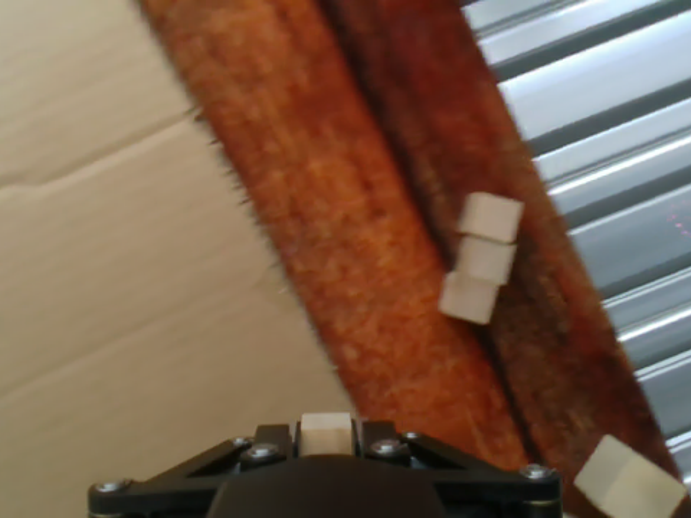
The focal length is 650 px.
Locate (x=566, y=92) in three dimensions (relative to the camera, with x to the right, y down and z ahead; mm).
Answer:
(107, -81, 318)

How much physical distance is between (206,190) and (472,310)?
0.135 metres

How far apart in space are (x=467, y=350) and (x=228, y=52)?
18.3cm

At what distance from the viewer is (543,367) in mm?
322

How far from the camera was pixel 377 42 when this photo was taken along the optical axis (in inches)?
12.21

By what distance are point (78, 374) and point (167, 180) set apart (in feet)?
0.323

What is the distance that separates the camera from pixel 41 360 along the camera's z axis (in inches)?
11.75

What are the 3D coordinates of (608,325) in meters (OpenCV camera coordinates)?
(0.129, 0.033, 0.323)

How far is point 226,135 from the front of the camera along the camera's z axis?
0.307m

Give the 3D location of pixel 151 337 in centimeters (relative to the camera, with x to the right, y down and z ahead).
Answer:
(-9.0, 3.6, 30.2)

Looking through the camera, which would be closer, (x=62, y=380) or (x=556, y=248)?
(x=62, y=380)

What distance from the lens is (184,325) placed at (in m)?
0.303

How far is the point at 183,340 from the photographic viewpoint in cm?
30.3

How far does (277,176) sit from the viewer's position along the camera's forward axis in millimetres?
310

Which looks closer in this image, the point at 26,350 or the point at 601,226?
the point at 26,350

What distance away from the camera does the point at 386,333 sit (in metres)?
0.316

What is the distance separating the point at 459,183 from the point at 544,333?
85 mm

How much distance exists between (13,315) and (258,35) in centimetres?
17.2

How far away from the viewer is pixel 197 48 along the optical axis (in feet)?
1.001

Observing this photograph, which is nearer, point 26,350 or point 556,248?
point 26,350

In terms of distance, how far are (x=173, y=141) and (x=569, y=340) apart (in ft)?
0.699
